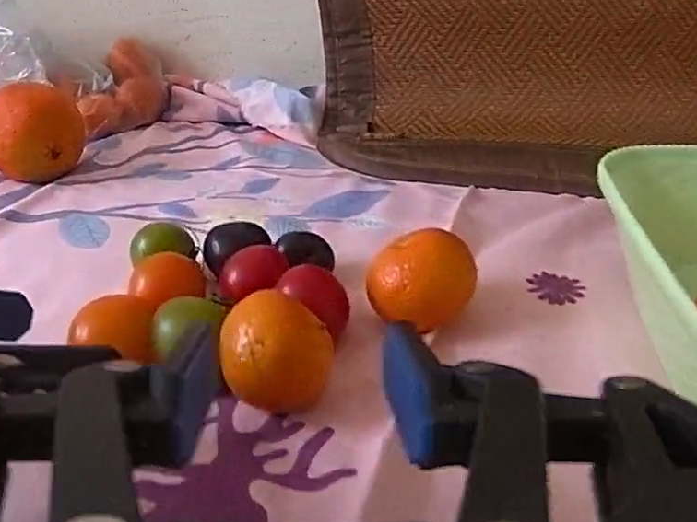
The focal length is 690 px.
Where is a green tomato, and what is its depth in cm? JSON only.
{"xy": [157, 237], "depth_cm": 28.5}
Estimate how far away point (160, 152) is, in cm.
45.7
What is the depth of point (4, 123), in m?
0.389
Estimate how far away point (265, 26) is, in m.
0.513
